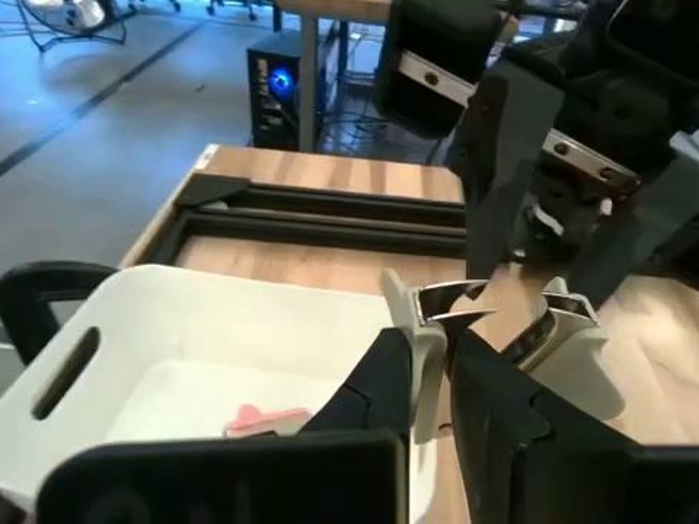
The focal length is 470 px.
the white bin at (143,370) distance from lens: 31.6 centimetres
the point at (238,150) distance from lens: 59.1 centimetres
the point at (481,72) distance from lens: 18.3 centimetres
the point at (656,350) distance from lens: 37.0 centimetres
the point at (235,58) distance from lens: 324.8 centimetres
